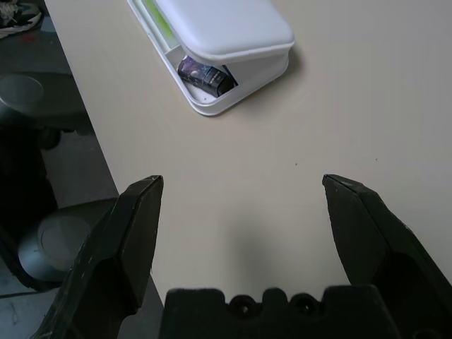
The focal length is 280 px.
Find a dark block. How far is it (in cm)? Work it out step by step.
Location: (205, 75)
Opposite edges: (179, 65), (229, 90)
Size in the image = sqrt((229 - 179)**2 + (90 - 65)**2) = 56 px
True size ~ 4.6 cm
Depth = focal length * true size / size in the image = 280 * 4.6 / 56 = 23.0 cm
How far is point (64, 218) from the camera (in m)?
0.36
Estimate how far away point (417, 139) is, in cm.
18.5
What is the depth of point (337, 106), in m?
0.20
